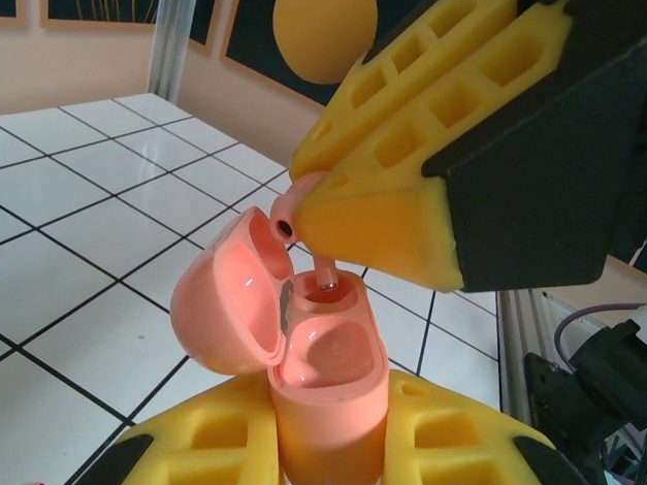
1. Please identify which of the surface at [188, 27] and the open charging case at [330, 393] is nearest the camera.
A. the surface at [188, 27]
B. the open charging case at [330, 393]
B.
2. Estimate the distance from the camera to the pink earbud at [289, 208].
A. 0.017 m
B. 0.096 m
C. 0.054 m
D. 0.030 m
B.
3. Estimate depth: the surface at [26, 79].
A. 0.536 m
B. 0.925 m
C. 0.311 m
A.
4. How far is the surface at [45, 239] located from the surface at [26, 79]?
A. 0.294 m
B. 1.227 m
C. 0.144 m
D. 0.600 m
A.
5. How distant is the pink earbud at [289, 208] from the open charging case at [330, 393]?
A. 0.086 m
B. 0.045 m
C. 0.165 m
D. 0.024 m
B.
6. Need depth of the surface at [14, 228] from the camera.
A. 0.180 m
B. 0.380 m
B.
